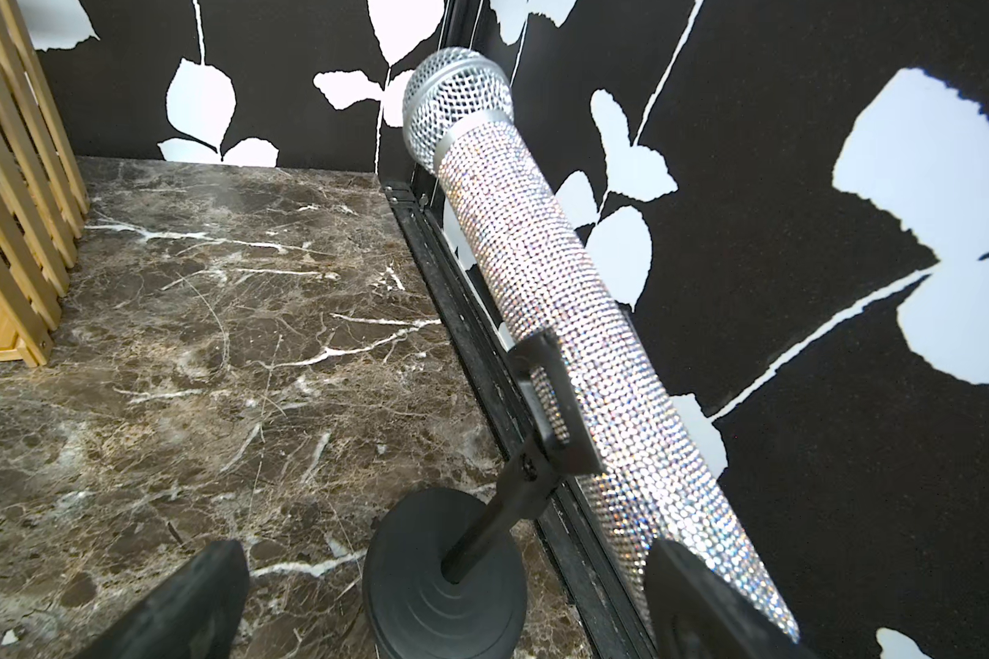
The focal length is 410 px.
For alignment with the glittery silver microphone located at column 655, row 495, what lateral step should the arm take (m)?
Right 0.064m.

